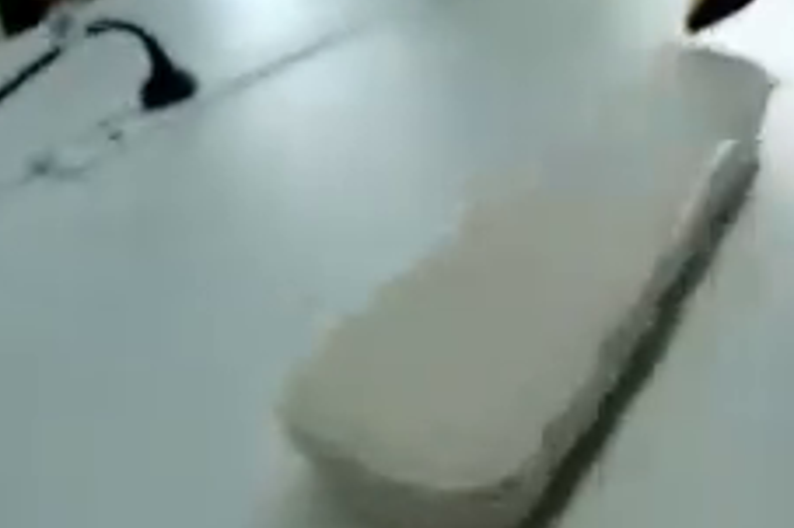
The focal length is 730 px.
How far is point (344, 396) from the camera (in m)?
0.14
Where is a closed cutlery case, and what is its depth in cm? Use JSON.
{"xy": [533, 312], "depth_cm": 16.0}
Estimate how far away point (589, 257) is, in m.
0.18
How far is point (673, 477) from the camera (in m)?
0.15
